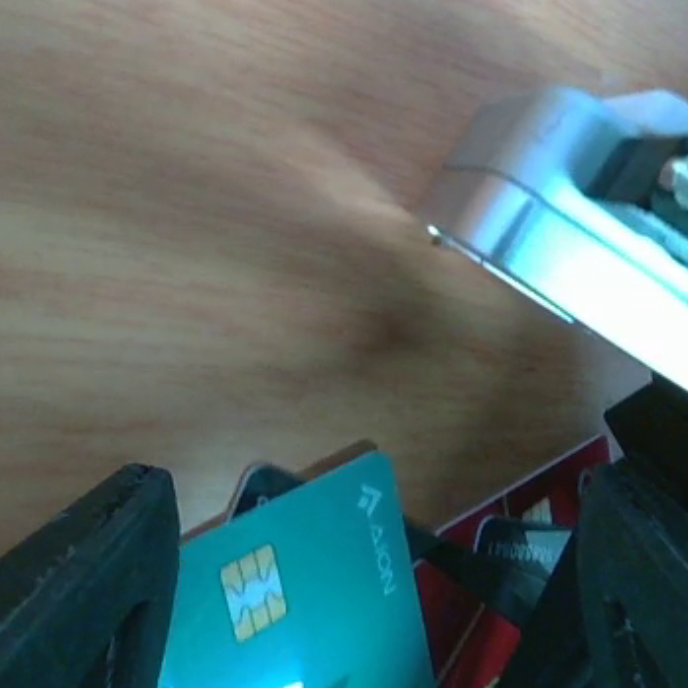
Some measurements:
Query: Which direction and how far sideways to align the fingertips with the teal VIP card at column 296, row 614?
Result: Left by 1.2 centimetres.
